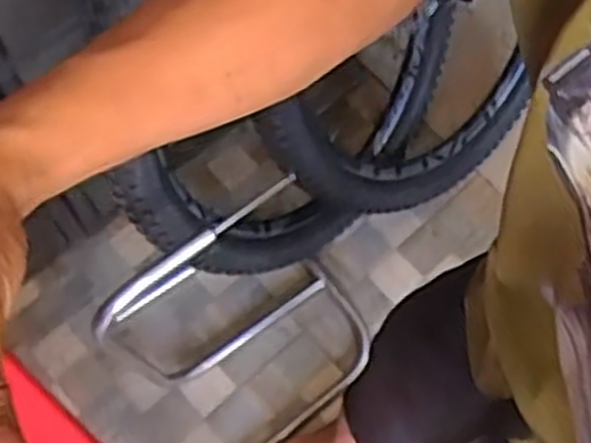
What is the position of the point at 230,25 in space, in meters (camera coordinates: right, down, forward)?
(-0.030, -0.091, 0.418)

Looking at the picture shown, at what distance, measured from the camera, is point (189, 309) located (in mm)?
1441

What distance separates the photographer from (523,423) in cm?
49.9

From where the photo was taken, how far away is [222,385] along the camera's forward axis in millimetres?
1415

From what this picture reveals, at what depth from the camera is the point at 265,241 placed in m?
1.33

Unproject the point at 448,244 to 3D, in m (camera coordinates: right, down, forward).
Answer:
(0.258, 0.039, 1.516)

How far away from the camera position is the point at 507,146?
1562mm

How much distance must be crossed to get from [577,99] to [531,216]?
0.12 metres

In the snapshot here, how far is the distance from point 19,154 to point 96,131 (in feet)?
0.12

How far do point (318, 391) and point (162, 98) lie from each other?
1.03m

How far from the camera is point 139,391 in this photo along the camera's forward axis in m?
1.41

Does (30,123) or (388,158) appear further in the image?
(388,158)

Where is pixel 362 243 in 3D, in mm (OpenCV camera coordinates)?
(111, 35, 1489)

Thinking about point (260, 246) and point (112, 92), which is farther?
point (260, 246)

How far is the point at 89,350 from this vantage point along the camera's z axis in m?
1.43

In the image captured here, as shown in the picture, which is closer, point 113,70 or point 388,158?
point 113,70

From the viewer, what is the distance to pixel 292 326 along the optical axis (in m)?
1.44

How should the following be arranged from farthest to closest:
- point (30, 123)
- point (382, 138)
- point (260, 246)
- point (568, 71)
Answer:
point (382, 138) > point (260, 246) > point (30, 123) > point (568, 71)

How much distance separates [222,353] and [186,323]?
0.08 meters

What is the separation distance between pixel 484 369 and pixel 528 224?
5.67 inches

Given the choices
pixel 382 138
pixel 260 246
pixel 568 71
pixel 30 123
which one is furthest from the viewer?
pixel 382 138

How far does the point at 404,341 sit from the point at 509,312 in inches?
9.54

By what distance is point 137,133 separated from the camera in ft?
1.38
